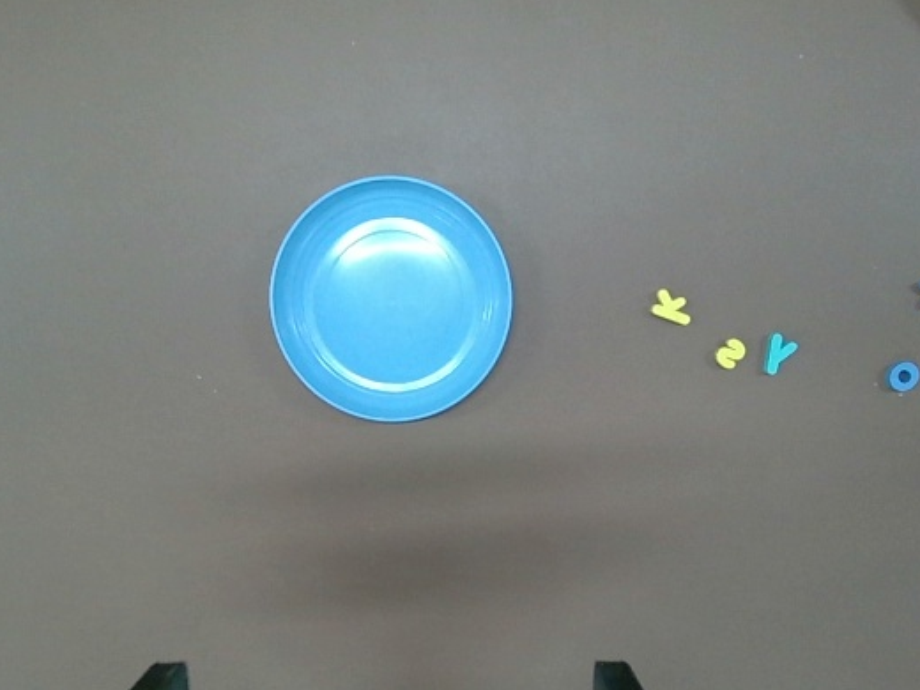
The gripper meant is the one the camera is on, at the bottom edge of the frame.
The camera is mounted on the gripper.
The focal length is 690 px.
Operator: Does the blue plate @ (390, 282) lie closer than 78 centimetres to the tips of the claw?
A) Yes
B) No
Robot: A
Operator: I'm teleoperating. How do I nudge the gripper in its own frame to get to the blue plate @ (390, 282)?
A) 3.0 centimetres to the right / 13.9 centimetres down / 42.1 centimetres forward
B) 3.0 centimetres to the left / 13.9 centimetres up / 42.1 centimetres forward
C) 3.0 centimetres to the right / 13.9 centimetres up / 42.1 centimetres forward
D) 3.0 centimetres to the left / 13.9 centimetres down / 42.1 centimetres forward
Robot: B
